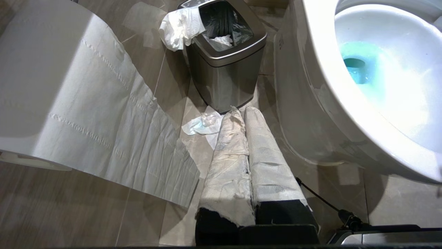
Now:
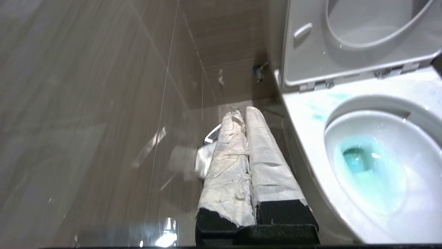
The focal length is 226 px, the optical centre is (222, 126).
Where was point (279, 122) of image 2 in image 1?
[271, 35]
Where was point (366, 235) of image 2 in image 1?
[361, 115]
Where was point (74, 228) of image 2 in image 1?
out of view
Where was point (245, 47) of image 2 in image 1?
out of view
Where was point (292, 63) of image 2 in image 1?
out of view
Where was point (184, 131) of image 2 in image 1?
out of view
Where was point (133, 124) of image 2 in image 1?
out of view
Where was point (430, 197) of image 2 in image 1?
[429, 111]
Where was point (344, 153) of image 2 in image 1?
[342, 62]
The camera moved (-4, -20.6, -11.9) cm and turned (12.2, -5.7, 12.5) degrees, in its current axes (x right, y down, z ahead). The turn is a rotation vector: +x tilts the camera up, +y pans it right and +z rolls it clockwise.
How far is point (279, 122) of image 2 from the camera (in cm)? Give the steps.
Same point in image 1: (271, 35)
Lens distortion: small
With the camera's turn undone = (271, 35) rotated by (-12.2, 5.7, -12.5) degrees = (276, 75)
Parallax in y = 75 - 122 = -47 px
Pixels from centre = 75 - 126 = -51 px
Depth = (focal length · move down - pixels from centre · move ahead) / parallax = (226 · (-20.6) - (-51) · (-11.9)) / (-47) = (-4655.6 - 606.9) / (-47) = -5262.5 / (-47) = 112.0 cm
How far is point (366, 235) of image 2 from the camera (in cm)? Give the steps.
Same point in image 1: (361, 115)
Lens distortion: small
With the camera's turn undone = (361, 115) rotated by (-12.2, 5.7, -12.5) degrees = (393, 129)
Parallax in y = 129 - 235 = -106 px
Pixels from centre = 129 - 126 = 3 px
Depth = (focal length · move down - pixels from centre · move ahead) / parallax = (226 · (-20.6) - 3 · (-11.9)) / (-106) = (-4655.6 - (-35.7)) / (-106) = -4619.9 / (-106) = 43.6 cm
